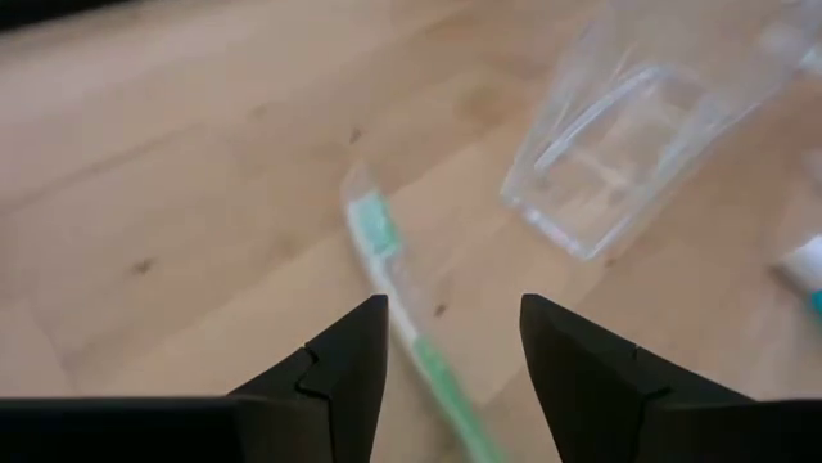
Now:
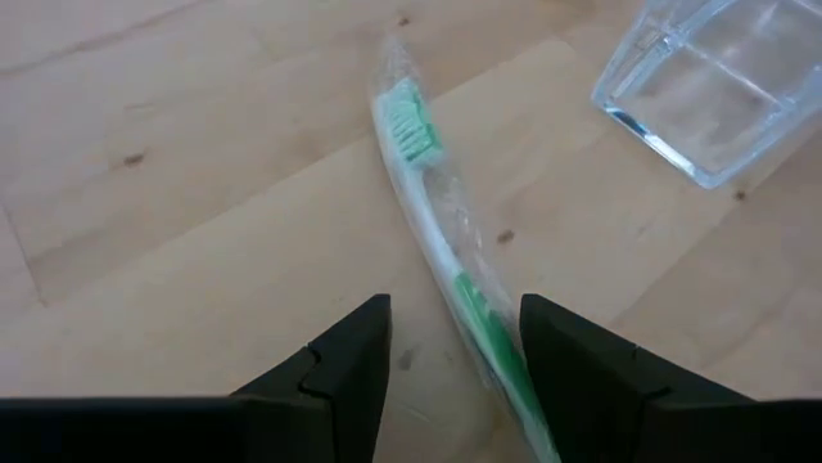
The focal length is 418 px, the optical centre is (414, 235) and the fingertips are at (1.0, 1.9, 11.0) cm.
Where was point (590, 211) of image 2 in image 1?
[501, 284]
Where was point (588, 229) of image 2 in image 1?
[500, 299]
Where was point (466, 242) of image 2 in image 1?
[420, 313]
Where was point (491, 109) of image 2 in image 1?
[428, 207]
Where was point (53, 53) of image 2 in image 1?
[67, 177]
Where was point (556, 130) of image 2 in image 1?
[475, 221]
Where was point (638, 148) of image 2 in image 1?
[534, 232]
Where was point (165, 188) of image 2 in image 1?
[170, 290]
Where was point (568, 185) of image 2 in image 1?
[484, 265]
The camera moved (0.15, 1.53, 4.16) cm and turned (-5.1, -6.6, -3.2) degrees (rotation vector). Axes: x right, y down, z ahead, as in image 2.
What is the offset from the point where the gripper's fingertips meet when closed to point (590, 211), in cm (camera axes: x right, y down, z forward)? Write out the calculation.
Match in image 1: (501, 284)
Lens distortion: small
With the camera's turn undone = (501, 284) rotated by (5.1, 6.6, 3.2) degrees = (550, 254)
Disparity in y = 254 - 211 = 43 px
Pixels from centre = 254 - 235 = 19 px
Depth = (focal length · move down - pixels from centre · move ahead) / disparity = (418 · 1.53 - 19 · 4.16) / 43 = (639.54 - 79.04) / 43 = 560.5 / 43 = 13.0 cm
Right of the camera = (x - centre x) · depth / focal length = (590 - 414) · 13.0 / 418 = 5.5 cm
Down from the camera = (y - centre y) · depth / focal length = (211 - 235) · 13.0 / 418 = -0.7 cm
From the fingertips = (right, down, depth) - fingertips = (5.5, -0.7, 13.0) - (1.0, 1.9, 11.0) = (4.5, -2.6, 2.0) cm
Between the fingers? no
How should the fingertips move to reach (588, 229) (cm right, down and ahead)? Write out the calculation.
Match in image 1: (500, 299)
Lens distortion: small
With the camera's turn undone = (500, 299) rotated by (5.1, 6.6, 3.2) degrees = (548, 269)
Disparity in x = 548 - 588 = -40 px
Pixels from centre = 548 - 414 = 134 px
Depth = (focal length · move right - pixels from centre · move ahead) / disparity = (418 · 0.15 - 134 · 4.16) / (-40) = (62.7 - 557.44) / (-40) = -494.74 / (-40) = 12.4 cm
Right of the camera = (x - centre x) · depth / focal length = (588 - 414) · 12.4 / 418 = 5.2 cm
Down from the camera = (y - centre y) · depth / focal length = (229 - 235) · 12.4 / 418 = -0.2 cm
From the fingertips = (right, down, depth) - fingertips = (5.2, -0.2, 12.4) - (1.0, 1.9, 11.0) = (4.2, -2.1, 1.4) cm
Between the fingers? no
